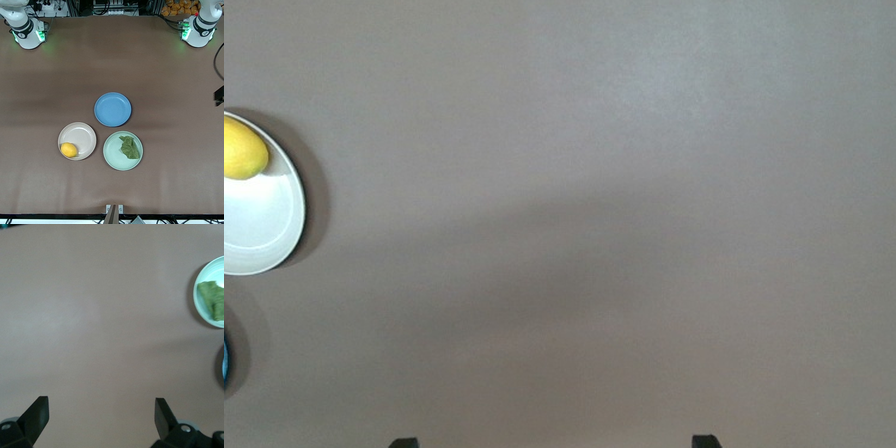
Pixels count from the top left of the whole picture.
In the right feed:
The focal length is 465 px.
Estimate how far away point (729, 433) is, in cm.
62.8
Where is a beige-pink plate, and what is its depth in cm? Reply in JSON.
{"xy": [250, 224], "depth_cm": 57.3}
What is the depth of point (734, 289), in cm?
57.4
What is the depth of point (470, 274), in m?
0.586
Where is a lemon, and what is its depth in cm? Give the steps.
Location: (232, 147)
Endpoints: (236, 120), (236, 179)
Span in the image = 179 − 120 = 59 px
Actual span ≈ 6.5 cm
Distance = focal length × actual span / span in the image = 465 × 6.5 / 59 = 51.2 cm
